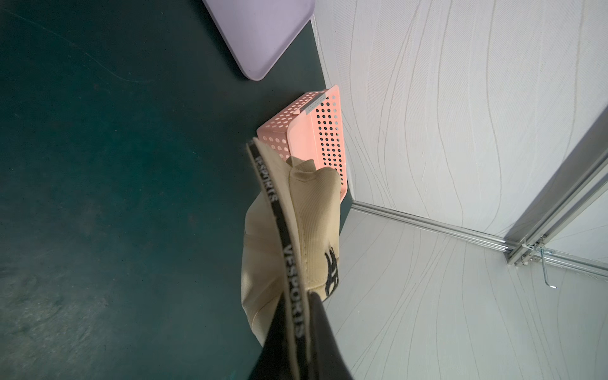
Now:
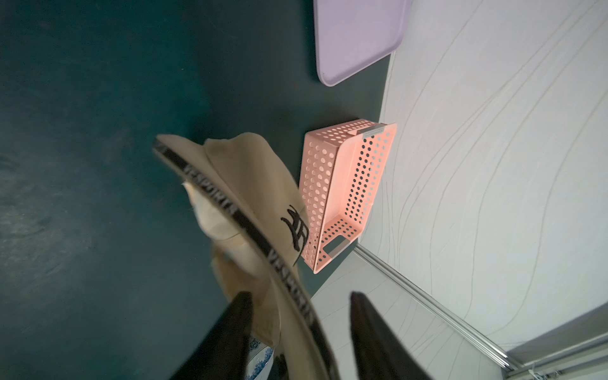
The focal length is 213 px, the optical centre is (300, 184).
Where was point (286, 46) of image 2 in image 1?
[202, 64]
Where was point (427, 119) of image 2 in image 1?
[366, 66]
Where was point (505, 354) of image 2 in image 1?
[503, 240]
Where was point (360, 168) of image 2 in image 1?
[323, 136]
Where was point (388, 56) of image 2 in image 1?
[308, 23]
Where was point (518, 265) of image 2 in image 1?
[486, 163]
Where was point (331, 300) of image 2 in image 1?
[346, 259]
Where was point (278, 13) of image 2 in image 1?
[181, 39]
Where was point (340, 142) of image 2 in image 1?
[286, 126]
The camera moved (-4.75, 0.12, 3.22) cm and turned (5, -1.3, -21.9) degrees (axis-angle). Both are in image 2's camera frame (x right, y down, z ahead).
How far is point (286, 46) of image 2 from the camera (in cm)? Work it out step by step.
In image 1: (202, 64)
Lens distortion: small, but non-square pixels can throw off triangulation
Depth ≈ 27.9 cm
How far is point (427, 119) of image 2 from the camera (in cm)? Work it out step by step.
In image 1: (366, 66)
Lens distortion: small, but non-square pixels can throw off triangulation
Depth ≈ 50.3 cm
